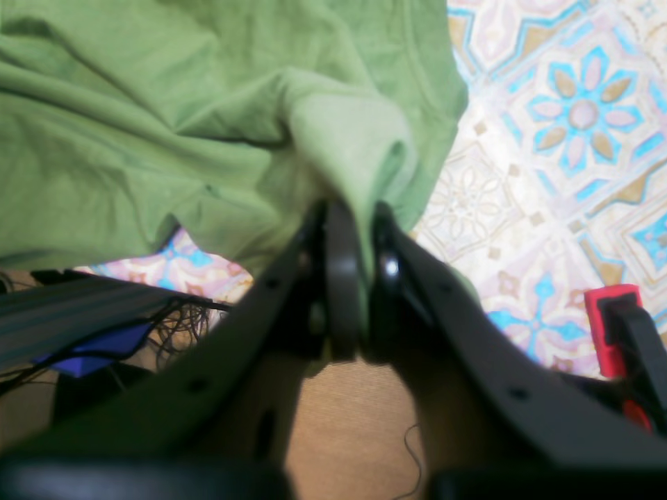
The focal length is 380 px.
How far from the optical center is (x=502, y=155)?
23.0 cm

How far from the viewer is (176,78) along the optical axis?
0.727 feet

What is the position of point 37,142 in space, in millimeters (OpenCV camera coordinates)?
(-179, -65, 239)

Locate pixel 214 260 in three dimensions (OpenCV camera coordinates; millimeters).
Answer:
(-80, 7, 262)

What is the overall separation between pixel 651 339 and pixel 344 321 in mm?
207

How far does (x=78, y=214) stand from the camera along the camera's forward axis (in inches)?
9.50

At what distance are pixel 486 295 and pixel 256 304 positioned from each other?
19.4 centimetres

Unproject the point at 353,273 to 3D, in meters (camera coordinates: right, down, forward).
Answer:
(0.005, 0.006, 0.091)

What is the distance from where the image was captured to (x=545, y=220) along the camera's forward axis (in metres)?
0.228

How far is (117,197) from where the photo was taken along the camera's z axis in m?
0.236

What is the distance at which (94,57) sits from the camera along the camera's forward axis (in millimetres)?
225

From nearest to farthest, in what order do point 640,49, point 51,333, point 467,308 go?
1. point 467,308
2. point 640,49
3. point 51,333

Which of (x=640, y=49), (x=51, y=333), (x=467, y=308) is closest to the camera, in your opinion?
(x=467, y=308)

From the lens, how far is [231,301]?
0.860ft

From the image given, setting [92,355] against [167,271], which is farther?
[92,355]

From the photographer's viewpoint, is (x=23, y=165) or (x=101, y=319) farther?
(x=101, y=319)

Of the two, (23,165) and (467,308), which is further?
(23,165)

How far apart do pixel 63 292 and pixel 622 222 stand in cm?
55.6

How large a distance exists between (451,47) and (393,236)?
0.595ft

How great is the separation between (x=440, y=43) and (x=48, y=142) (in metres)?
0.241

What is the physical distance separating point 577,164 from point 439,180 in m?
0.084

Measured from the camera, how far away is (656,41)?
213mm

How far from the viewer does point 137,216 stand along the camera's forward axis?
0.765 feet
